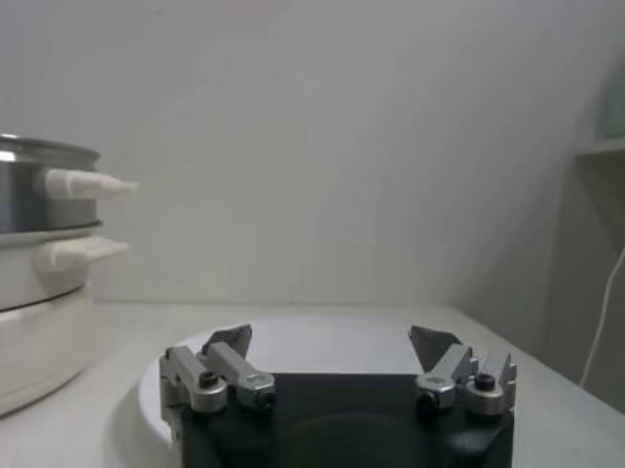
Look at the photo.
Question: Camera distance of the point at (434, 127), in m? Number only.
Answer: 0.727

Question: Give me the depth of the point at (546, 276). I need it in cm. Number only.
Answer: 79.1

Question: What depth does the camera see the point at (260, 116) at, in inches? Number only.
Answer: 27.0

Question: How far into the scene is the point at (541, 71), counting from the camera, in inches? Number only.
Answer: 29.1

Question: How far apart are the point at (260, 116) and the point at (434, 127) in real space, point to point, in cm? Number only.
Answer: 30.2

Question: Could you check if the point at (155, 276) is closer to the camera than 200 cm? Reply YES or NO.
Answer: YES

